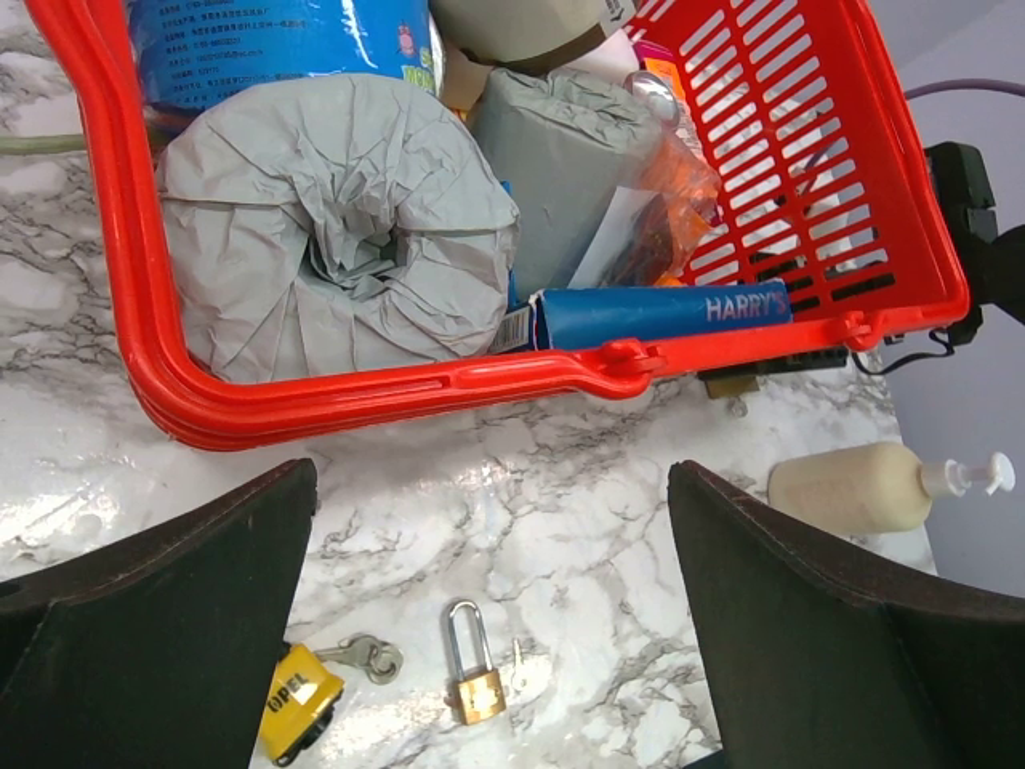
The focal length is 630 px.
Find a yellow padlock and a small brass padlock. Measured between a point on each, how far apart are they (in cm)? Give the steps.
Yellow padlock: pixel (297, 697), depth ≈ 32.4 cm
Small brass padlock: pixel (476, 681), depth ≈ 39.9 cm
Difference in the image plane ≈ 9.2 cm
Depth difference = 39.9 - 32.4 = 7.5 cm
Total distance = sqrt(difference in the image plane^2 + depth difference^2) = sqrt(9.2^2 + 7.5^2) = 11.9 cm
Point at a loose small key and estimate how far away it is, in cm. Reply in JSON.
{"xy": [516, 660], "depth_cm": 42.5}
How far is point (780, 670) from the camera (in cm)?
8.6
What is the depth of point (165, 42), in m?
0.20
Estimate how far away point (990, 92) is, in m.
0.74
